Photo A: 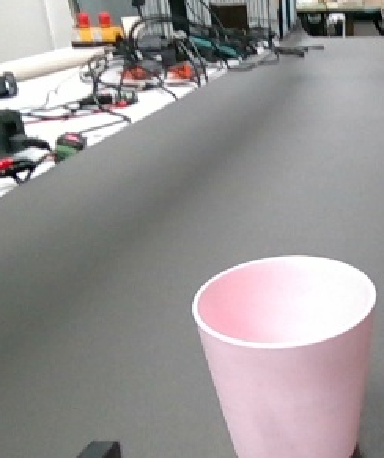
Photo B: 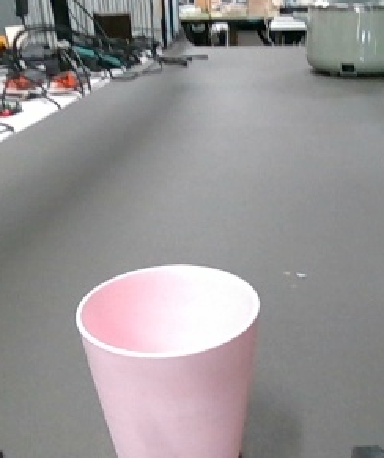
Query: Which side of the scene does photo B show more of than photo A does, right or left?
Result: right
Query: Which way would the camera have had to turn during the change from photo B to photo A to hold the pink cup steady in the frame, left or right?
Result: right
